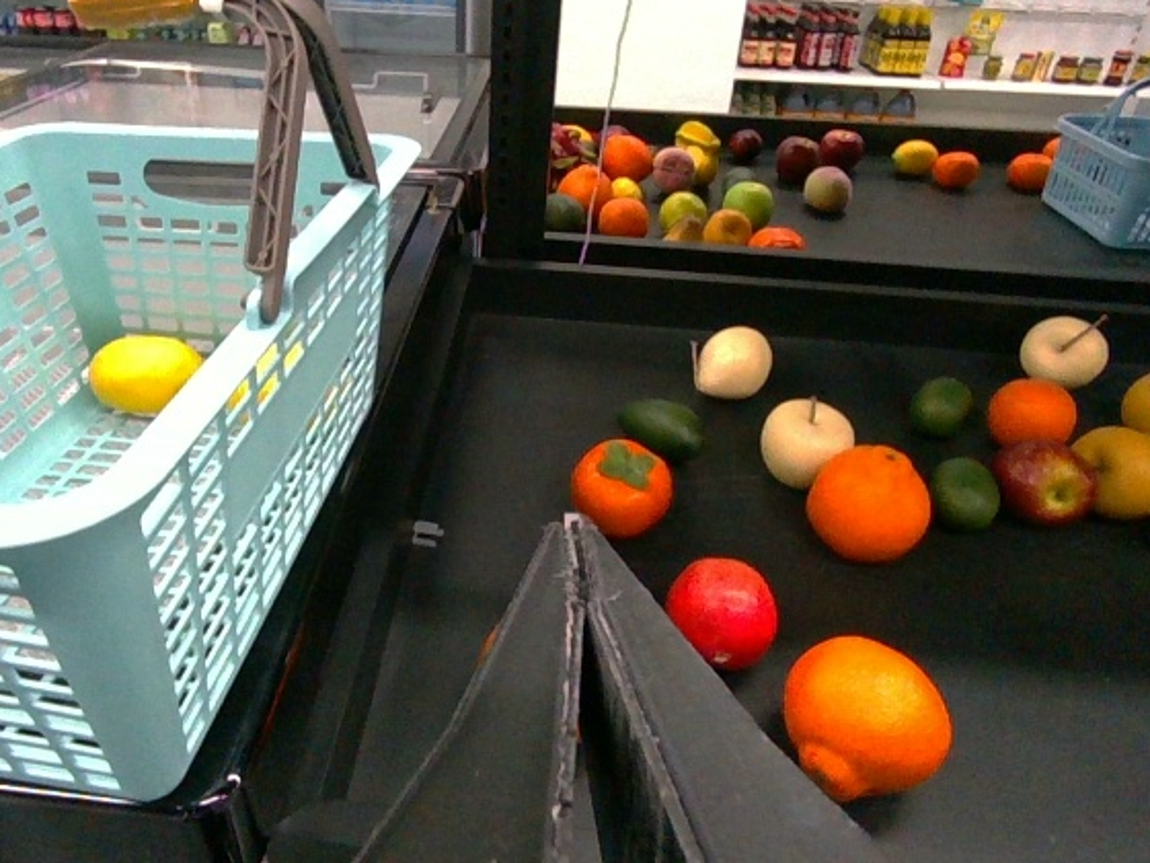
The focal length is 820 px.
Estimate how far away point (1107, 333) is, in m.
0.99
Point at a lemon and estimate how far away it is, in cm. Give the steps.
Position in the image: (142, 372)
Endpoints: (105, 404), (173, 336)
Apparent size = √((173 − 105)² + (404 − 336)²) = 96 px
Physical size ≈ 6.5 cm
Distance = focal length × physical size / apparent size = 820 × 6.5 / 96 = 55.5 cm
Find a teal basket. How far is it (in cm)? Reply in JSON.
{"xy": [148, 701], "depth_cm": 29.0}
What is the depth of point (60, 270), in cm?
56.6
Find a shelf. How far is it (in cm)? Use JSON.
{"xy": [516, 83], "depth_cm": 93.7}
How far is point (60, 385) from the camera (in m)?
0.56
